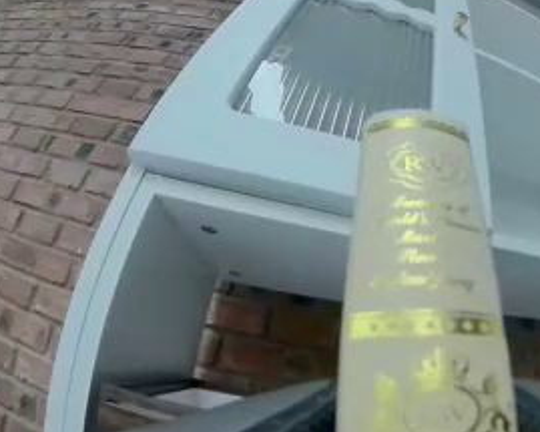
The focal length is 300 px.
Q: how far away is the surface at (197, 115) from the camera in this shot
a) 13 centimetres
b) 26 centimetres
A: b)
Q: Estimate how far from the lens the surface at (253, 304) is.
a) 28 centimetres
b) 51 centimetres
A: b)
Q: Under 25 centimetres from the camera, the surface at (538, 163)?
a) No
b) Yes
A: a)
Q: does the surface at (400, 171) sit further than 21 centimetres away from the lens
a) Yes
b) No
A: b)
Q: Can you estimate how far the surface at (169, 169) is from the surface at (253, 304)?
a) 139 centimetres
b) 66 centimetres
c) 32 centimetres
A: c)
